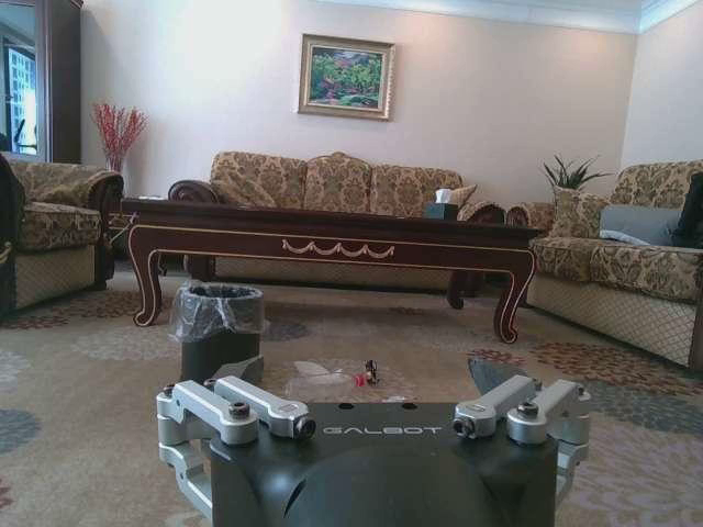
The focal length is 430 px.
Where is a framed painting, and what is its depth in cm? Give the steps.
Location: (345, 71)
Edge pixels: (301, 73), (391, 81)
Size in the image = sqrt((391 - 301)^2 + (81 - 73)^2) = 90 px
Actual size: about 76.7 cm
Distance = focal length * actual size / size in the image = 430 * 76.7 / 90 = 366.5 cm
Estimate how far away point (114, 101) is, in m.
3.55
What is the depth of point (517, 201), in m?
3.79
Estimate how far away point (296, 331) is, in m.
1.81
